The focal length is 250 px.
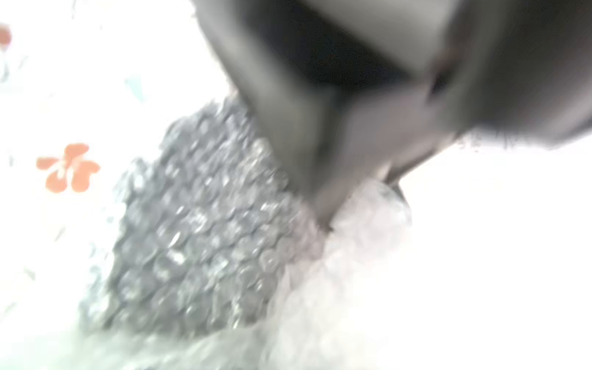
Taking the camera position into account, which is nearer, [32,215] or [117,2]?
[32,215]

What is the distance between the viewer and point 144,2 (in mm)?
119

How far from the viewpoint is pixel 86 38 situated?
0.106 meters

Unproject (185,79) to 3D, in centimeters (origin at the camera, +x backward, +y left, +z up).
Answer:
(-12.1, 5.3, 4.6)

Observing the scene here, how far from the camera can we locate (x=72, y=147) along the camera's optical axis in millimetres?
96

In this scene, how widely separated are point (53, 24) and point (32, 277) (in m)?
0.090

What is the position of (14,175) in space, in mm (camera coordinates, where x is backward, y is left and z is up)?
(-88, 97, 3)

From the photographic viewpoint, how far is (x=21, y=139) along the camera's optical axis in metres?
0.091

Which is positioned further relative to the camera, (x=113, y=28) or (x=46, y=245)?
(x=113, y=28)

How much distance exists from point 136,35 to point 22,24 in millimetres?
36

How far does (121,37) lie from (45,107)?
41 mm

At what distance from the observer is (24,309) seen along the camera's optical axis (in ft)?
0.273

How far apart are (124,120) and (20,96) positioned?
0.031m

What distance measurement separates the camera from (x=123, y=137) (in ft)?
0.342

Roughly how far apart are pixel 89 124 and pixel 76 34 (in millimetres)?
36

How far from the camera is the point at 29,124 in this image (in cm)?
9.2

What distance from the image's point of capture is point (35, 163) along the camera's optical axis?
0.298ft

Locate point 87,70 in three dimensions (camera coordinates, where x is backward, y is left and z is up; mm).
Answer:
(-103, 84, 43)

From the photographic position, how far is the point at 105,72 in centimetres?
10.6
